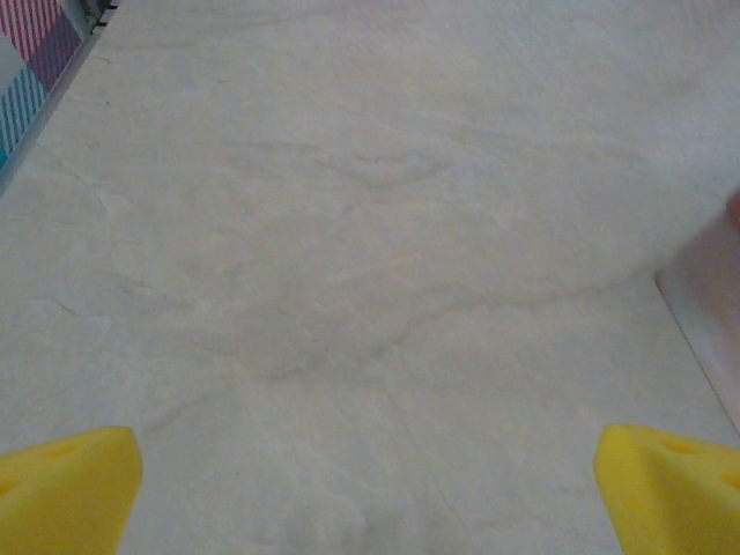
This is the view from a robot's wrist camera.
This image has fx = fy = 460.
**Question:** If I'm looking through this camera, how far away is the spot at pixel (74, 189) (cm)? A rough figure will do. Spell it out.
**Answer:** thirty-three centimetres

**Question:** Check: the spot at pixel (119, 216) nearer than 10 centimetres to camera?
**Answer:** no

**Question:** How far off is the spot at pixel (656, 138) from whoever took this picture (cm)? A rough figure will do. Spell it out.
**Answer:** thirty-five centimetres

